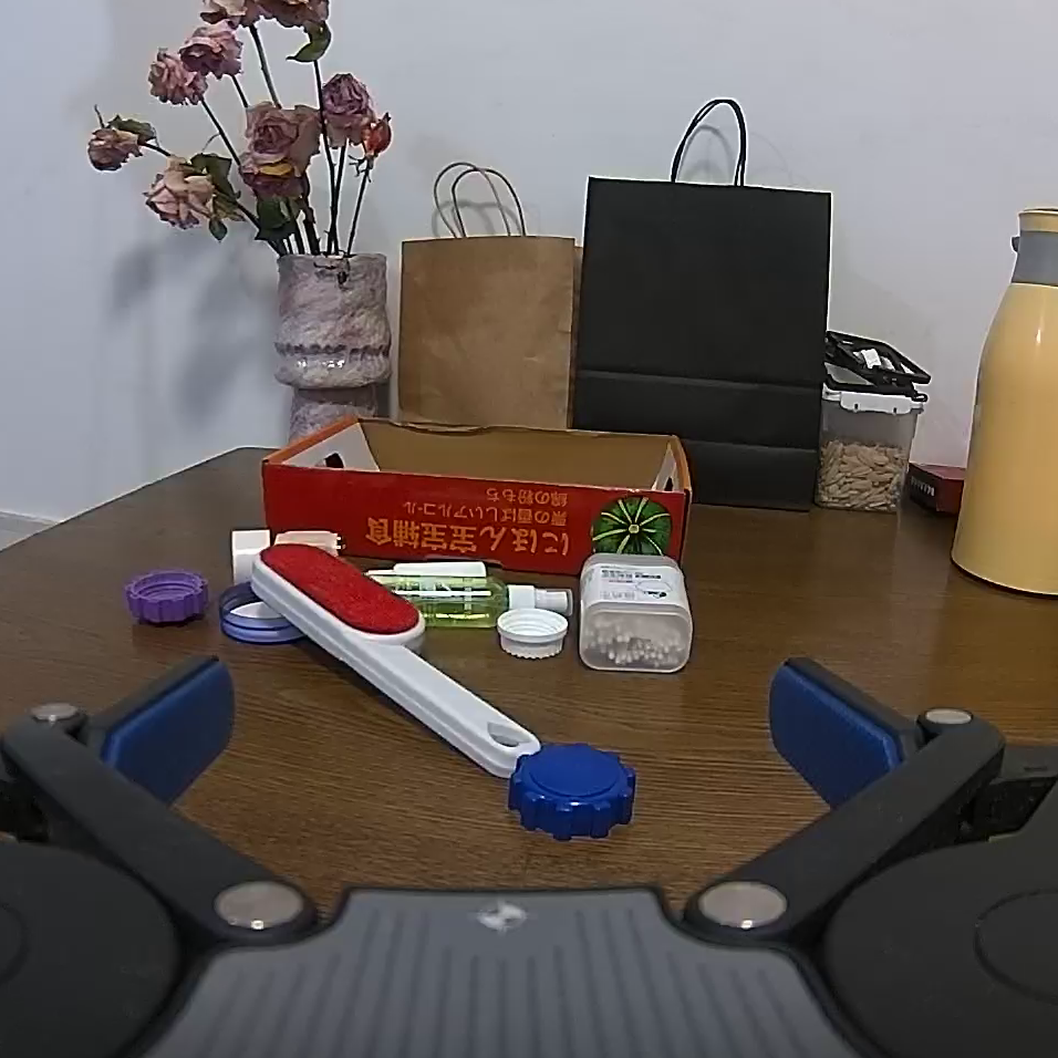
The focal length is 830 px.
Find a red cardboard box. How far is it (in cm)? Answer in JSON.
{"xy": [542, 501], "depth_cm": 60.3}
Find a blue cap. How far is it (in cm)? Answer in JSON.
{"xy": [567, 791], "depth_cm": 31.8}
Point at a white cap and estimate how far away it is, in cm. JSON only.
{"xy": [524, 597], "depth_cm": 51.3}
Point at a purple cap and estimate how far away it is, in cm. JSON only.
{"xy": [167, 597], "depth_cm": 49.2}
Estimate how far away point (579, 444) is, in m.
0.82
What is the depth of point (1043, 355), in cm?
54.9
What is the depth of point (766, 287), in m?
0.79
